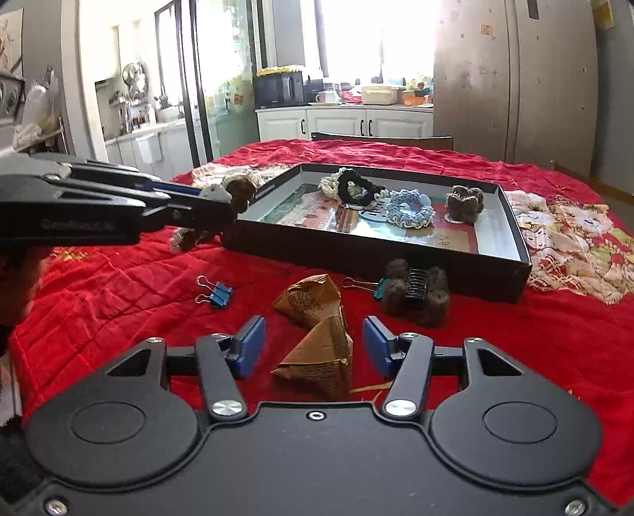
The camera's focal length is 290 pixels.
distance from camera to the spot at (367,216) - 1.2 feet.
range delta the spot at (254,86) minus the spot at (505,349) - 6.2 feet.
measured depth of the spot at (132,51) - 8.9 feet.
